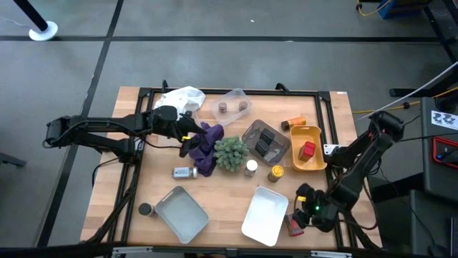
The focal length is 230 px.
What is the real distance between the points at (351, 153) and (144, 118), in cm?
76.6
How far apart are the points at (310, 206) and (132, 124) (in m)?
0.665
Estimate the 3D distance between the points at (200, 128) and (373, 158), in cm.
58.4
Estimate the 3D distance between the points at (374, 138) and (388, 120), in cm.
8.7
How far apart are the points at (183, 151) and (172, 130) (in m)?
0.089
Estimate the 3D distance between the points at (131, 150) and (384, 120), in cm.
90.5
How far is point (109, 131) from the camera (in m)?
0.746
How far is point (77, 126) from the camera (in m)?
0.691
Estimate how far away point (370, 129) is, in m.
0.703
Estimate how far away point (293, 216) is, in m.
0.764
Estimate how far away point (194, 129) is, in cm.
88.3
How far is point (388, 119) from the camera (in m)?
0.689
